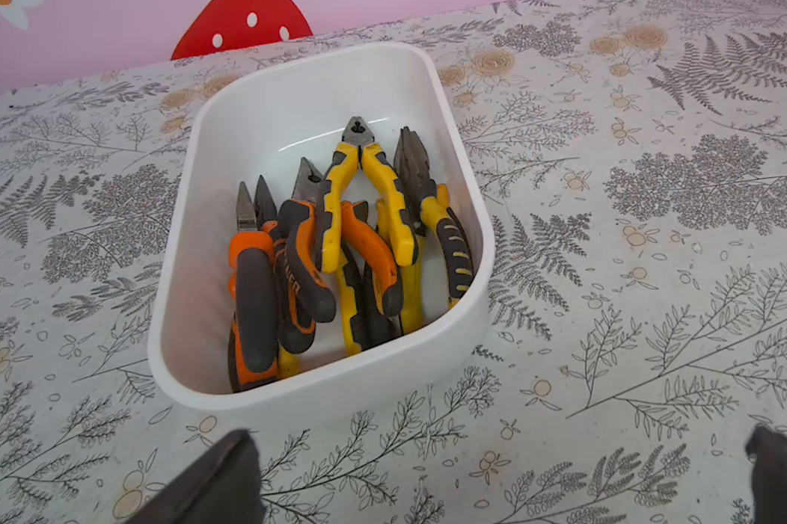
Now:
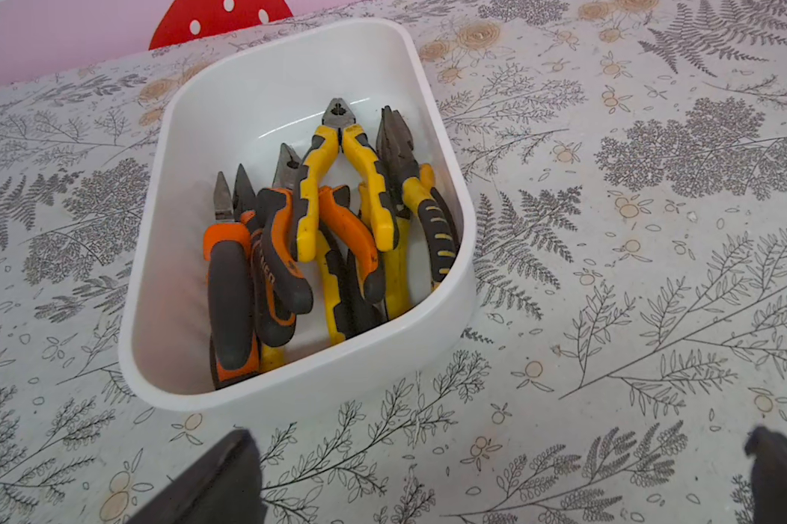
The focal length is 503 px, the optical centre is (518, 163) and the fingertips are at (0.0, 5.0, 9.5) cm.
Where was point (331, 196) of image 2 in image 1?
[351, 210]
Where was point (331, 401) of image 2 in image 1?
[344, 410]
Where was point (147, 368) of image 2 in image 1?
[175, 368]
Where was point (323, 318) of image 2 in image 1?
[340, 328]
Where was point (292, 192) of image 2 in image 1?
[315, 205]
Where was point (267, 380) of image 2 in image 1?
[285, 387]
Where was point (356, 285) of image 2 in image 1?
[373, 298]
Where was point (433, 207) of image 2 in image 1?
[451, 226]
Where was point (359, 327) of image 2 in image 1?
[375, 339]
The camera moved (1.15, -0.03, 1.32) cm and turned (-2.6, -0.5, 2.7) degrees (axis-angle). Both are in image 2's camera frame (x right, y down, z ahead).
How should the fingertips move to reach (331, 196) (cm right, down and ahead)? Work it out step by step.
In image 1: (351, 210)
Lens distortion: small
Without the rotation = (351, 210) rotated by (2.6, 0.5, -2.7) degrees = (358, 195)
Shift in x = 358 - 331 = 27 px
Pixels from centre = 358 - 518 = -160 px
Depth = (focal length * move right - pixels from centre * move ahead) / shift = (503 * 1.15 - (-160) * 1.32) / 27 = (578.45 - (-211.2)) / 27 = 789.65 / 27 = 29.2 cm
Right of the camera ≈ -10.9 cm
Down from the camera ≈ 1.7 cm
Offset = (right, down, depth) - fingertips = (-10.9, 1.7, 29.2) - (0.0, 5.0, 9.5) = (-10.9, -3.3, 19.7) cm
Between the fingers? no
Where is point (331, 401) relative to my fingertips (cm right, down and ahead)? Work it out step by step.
In image 1: (344, 410)
Lens distortion: small
Without the rotation = (344, 410) rotated by (2.6, 0.5, -2.7) degrees = (364, 389)
Shift in x = 364 - 331 = 33 px
Pixels from centre = 364 - 518 = -154 px
Depth = (focal length * move right - pixels from centre * move ahead) / shift = (503 * 1.15 - (-154) * 1.32) / 33 = (578.45 - (-203.28)) / 33 = 781.73 / 33 = 23.7 cm
Right of the camera ≈ -8.8 cm
Down from the camera ≈ 10.5 cm
Offset = (right, down, depth) - fingertips = (-8.8, 10.5, 23.7) - (0.0, 5.0, 9.5) = (-8.8, 5.5, 14.2) cm
Between the fingers? no
